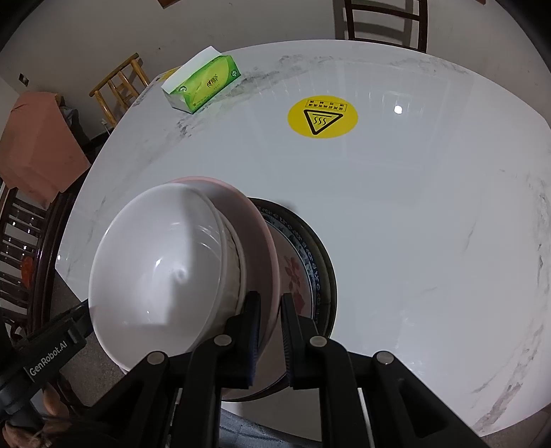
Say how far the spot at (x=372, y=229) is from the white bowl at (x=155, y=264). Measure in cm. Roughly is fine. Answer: About 20 centimeters apart.
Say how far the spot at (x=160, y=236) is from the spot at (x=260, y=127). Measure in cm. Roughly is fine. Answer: About 21 centimeters apart.
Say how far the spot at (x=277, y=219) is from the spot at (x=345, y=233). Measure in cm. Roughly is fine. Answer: About 7 centimeters apart.
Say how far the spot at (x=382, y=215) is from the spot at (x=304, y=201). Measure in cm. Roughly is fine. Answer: About 8 centimeters apart.
